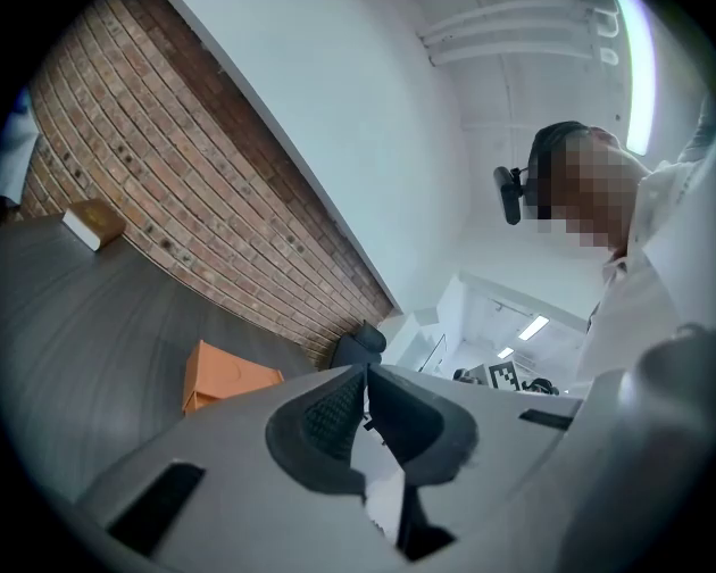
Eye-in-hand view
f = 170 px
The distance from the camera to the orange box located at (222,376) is two hundred seventy-five millimetres.
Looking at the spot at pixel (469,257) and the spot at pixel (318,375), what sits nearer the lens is the spot at pixel (318,375).
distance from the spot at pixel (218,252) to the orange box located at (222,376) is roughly four hundred ninety-seven millimetres
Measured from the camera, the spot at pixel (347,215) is seven hundred thirty-seven millimetres away.
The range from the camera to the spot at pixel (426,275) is one thousand five hundred sixteen millimetres.
